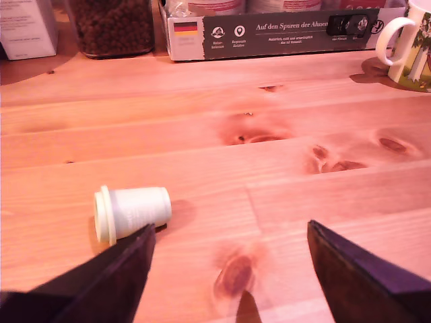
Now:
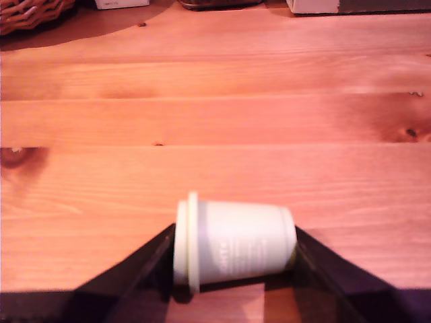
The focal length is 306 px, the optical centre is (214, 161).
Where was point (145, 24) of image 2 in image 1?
[54, 72]
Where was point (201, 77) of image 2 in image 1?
[102, 111]
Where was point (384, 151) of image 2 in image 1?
[224, 150]
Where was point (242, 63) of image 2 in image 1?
[134, 99]
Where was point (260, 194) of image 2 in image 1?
[145, 185]
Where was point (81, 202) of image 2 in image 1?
[11, 207]
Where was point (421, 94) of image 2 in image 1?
[251, 114]
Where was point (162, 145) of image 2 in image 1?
[72, 162]
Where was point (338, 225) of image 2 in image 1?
[192, 196]
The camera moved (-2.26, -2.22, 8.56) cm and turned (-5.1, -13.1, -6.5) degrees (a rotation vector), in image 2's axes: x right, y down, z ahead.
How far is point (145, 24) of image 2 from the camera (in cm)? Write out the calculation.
In image 1: (54, 72)
Lens distortion: small
Corrected for the turn = (54, 72) rotated by (5.1, 13.1, 6.5) degrees = (143, 37)
Parallax in y = 37 - 24 = 13 px
Pixels from centre = 37 - 161 = -124 px
Depth = (focal length * move down - pixels from centre * move ahead) / parallax = (306 * (-2.22) - (-124) * 8.56) / 13 = (-679.32 - (-1061.44)) / 13 = 382.12 / 13 = 29.4 cm
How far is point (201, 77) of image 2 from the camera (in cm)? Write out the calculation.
In image 1: (102, 111)
Lens distortion: small
Corrected for the turn = (102, 111) rotated by (5.1, 13.1, 6.5) degrees = (182, 78)
Parallax in x = 182 - 201 = -19 px
Pixels from centre = 182 - 214 = -32 px
Depth = (focal length * move right - pixels from centre * move ahead) / parallax = (306 * (-2.26) - (-32) * 8.56) / (-19) = (-691.56 - (-273.92)) / (-19) = -417.64 / (-19) = 22.0 cm
